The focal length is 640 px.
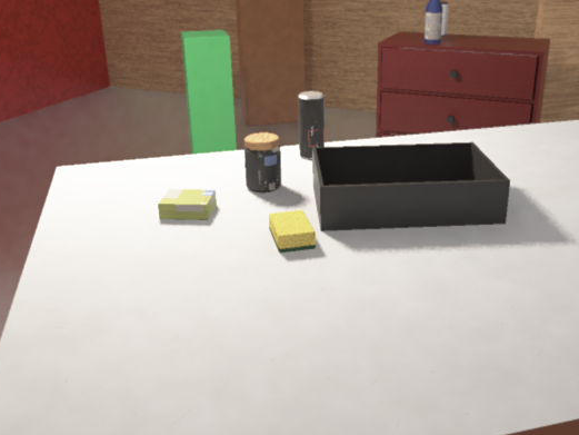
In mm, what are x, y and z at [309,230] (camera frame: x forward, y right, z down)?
(957, 30, 19)

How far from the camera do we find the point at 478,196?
1.003m

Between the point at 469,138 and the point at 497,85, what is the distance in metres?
0.807

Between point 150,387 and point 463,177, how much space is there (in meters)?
0.741

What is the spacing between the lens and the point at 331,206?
1.003 metres

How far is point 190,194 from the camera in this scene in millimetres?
1102

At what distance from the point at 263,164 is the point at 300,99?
0.695ft

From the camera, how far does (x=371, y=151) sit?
46.14 inches

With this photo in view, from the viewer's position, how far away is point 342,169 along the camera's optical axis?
118.5cm

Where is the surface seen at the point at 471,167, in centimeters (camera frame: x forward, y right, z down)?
(117.3, 33.7, -9.3)

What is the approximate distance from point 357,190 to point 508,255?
244 mm

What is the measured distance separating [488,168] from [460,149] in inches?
4.22

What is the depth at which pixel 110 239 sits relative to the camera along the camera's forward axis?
101.4 centimetres

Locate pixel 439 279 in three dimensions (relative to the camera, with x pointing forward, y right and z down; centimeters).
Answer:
(87.0, 20.4, 8.4)

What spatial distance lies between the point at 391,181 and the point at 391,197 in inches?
8.02

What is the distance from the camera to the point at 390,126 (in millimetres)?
2361

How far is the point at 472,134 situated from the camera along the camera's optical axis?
147.1 centimetres

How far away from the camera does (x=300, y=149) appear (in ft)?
4.375
